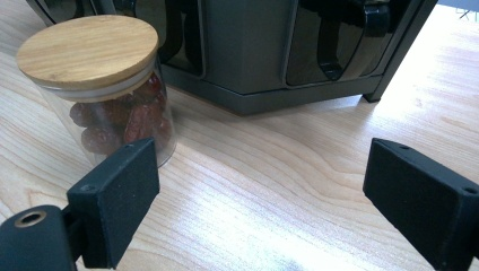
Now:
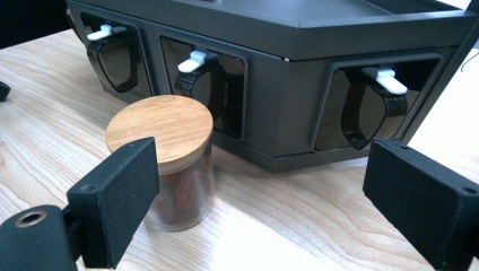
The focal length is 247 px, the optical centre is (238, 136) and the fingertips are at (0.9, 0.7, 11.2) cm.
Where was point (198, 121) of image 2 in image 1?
[139, 39]
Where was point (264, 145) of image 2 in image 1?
[229, 81]
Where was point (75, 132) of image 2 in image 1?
[17, 81]
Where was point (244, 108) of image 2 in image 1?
[204, 38]
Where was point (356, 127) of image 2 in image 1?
[333, 57]
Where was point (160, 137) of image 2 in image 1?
[88, 55]
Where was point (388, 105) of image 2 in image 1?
[367, 19]
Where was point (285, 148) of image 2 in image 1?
[253, 84]
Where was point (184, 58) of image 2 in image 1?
out of view
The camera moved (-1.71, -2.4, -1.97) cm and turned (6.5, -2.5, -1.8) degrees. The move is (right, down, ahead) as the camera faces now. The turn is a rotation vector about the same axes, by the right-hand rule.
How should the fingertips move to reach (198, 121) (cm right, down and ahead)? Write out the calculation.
In image 1: (139, 39)
Lens distortion: small
Corrected for the turn = (139, 39) rotated by (-6.5, 2.5, 1.8) degrees = (157, 69)
Parallax in y = 69 − 121 = -52 px
Pixels from centre = 69 − 136 = -67 px
Depth = (focal length × move down − pixels from centre × move ahead) ÷ parallax = (247 × (-2.4) − (-67) × (-1.97)) ÷ (-52) = (-592.8 − 131.99) ÷ (-52) = -724.79 ÷ (-52) = 13.9 cm
Right of the camera = (x − centre x) × depth ÷ focal length = (198 − 238) × 13.9 ÷ 247 = -2.3 cm
Down from the camera = (y − centre y) × depth ÷ focal length = (121 − 136) × 13.9 ÷ 247 = -0.8 cm
Offset = (right, down, depth) − fingertips = (-2.3, -0.8, 13.9) − (0.9, 0.7, 11.2) = (-3.2, -1.5, 2.7) cm
Would the fingertips close on that exact spot? no
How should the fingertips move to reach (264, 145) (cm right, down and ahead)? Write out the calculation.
In image 1: (229, 81)
Lens distortion: small
Corrected for the turn = (229, 81) rotated by (-6.5, 2.5, 1.8) degrees = (241, 110)
Parallax in y = 110 − 145 = -35 px
Pixels from centre = 110 − 136 = -26 px
Depth = (focal length × move down − pixels from centre × move ahead) ÷ parallax = (247 × (-2.4) − (-26) × (-1.97)) ÷ (-35) = (-592.8 − 51.22) ÷ (-35) = -644.02 ÷ (-35) = 18.4 cm
Right of the camera = (x − centre x) × depth ÷ focal length = (264 − 238) × 18.4 ÷ 247 = 1.9 cm
Down from the camera = (y − centre y) × depth ÷ focal length = (145 − 136) × 18.4 ÷ 247 = 0.7 cm
Offset = (right, down, depth) − fingertips = (1.9, 0.7, 18.4) − (0.9, 0.7, 11.2) = (1.0, 0.0, 7.2) cm
Would the fingertips close on that exact spot? no
